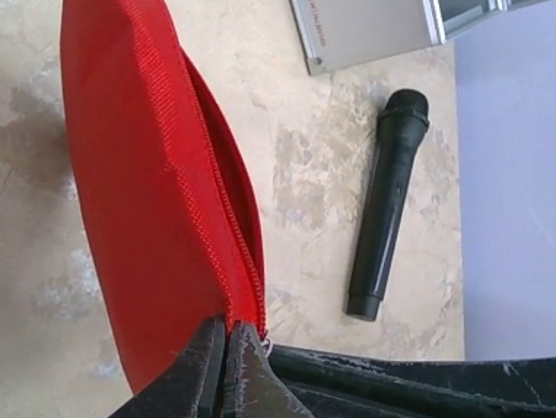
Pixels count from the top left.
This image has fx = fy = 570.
The estimated depth of point (196, 231) from the camera is 15 centimetres.
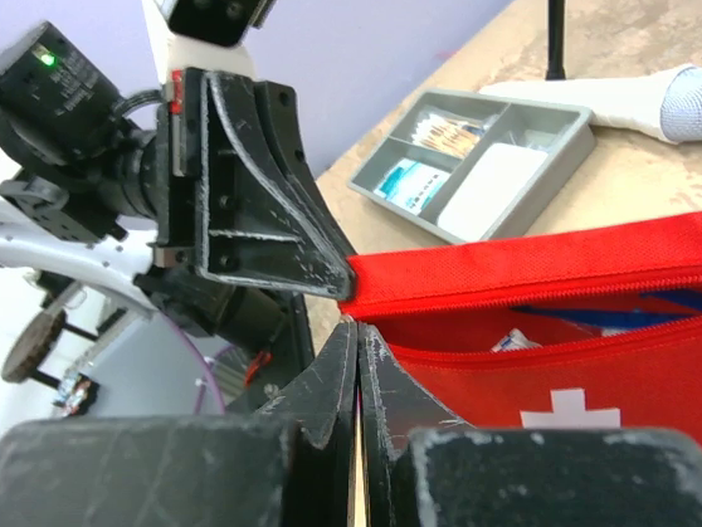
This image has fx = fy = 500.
The estimated depth of point (584, 166) from the camera is 38 centimetres.
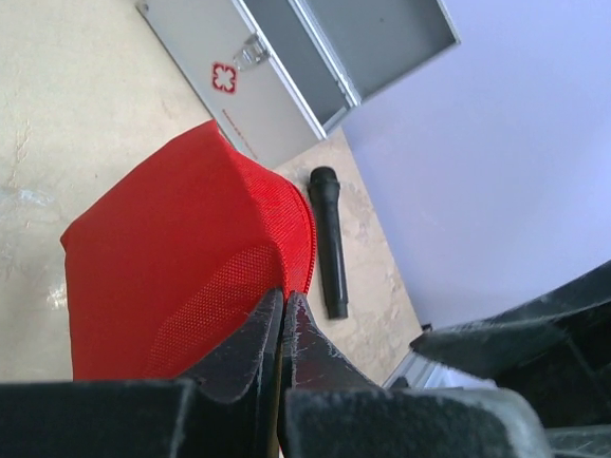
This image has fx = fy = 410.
The estimated depth of point (468, 26) from the camera is 71 centimetres.
